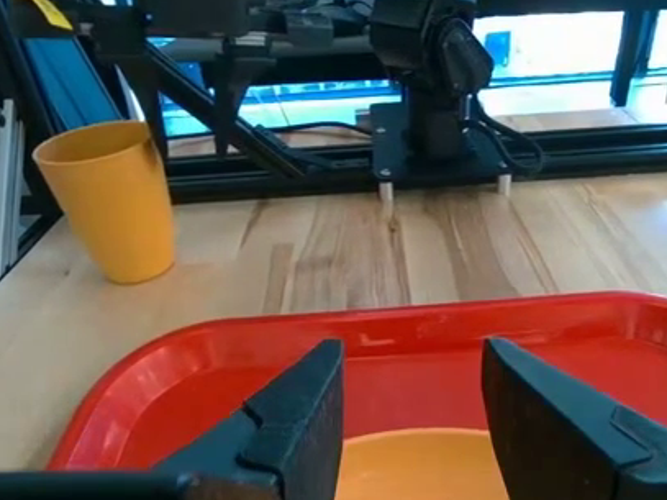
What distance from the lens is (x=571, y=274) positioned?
36.0cm

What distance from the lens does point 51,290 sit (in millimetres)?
408

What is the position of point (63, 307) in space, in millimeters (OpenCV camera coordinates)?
(-191, 41, 389)

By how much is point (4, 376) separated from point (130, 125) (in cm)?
18.8

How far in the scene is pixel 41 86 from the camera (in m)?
0.466

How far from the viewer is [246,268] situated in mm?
409

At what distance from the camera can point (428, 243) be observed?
41.3cm

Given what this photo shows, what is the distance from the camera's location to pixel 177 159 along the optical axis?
0.549 m

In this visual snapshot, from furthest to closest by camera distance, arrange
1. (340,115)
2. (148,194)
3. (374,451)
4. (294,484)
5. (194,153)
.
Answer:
(340,115), (194,153), (148,194), (374,451), (294,484)

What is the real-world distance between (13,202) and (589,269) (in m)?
0.455

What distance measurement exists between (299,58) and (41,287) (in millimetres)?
472

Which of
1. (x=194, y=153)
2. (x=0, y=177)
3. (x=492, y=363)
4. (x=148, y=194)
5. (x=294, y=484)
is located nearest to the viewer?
(x=294, y=484)

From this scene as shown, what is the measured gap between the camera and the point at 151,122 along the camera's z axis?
13.88 inches

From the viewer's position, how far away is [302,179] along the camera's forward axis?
0.499m

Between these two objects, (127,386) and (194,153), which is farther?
(194,153)

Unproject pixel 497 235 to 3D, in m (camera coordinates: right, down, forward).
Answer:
(0.130, -0.012, 0.415)

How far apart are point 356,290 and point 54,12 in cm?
24.0

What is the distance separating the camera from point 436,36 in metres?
0.416

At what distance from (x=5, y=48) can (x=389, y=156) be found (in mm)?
323

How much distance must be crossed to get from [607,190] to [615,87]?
93.95 inches

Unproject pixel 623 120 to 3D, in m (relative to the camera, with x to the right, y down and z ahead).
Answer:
(0.311, -0.139, 0.554)

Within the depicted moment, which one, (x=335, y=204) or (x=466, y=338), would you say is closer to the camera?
(x=466, y=338)

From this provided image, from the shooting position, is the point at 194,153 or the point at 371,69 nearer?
the point at 194,153
